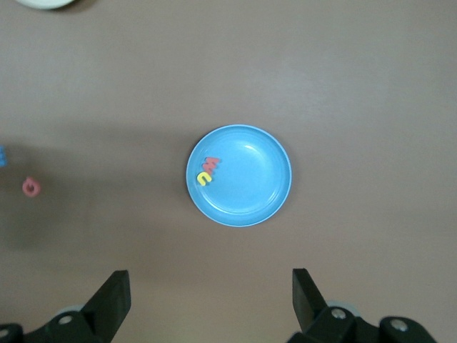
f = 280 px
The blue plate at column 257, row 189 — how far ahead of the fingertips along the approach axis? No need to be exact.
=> 15 in
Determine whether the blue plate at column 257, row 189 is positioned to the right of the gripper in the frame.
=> Yes
